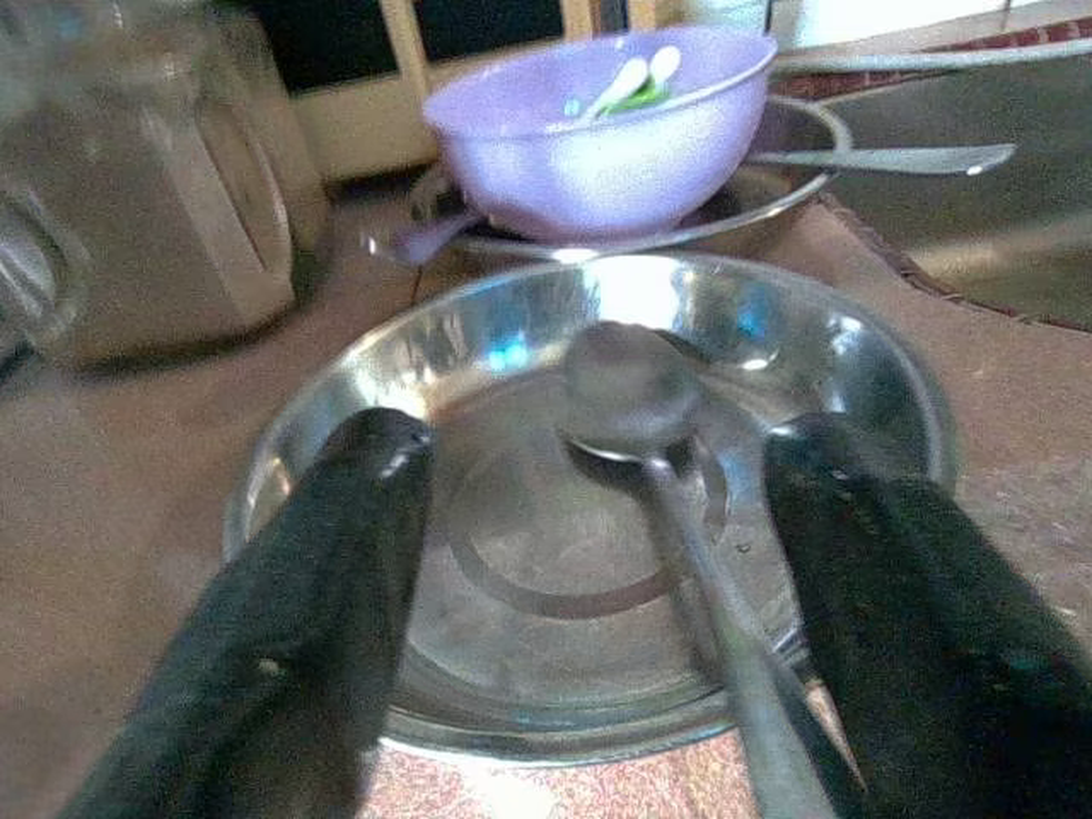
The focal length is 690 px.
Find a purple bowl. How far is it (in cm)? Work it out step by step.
Location: (551, 178)
Opposite edges: (446, 164), (759, 115)
Span in pixels = √((759 - 446)² + (164 - 115)²) = 317 px
True span ≈ 12.0 cm
Distance from the camera = focal length × true span / span in pixels = 690 × 12.0 / 317 = 26.1 cm
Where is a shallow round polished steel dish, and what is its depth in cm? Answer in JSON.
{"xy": [551, 649], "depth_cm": 14.9}
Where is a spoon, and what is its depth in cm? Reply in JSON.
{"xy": [635, 391], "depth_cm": 18.6}
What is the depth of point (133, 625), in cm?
18.1
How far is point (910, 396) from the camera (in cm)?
15.1
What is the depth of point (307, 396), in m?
0.183
